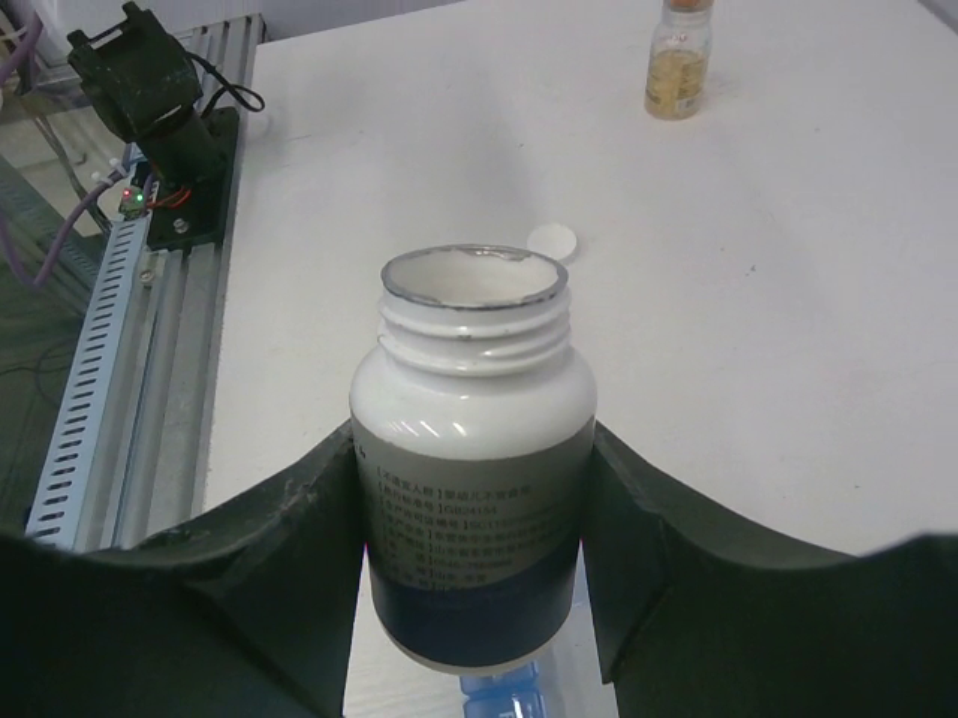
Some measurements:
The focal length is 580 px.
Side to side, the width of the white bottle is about 45 millimetres.
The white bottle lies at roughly 102 millimetres from the camera.
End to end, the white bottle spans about 89 millimetres.
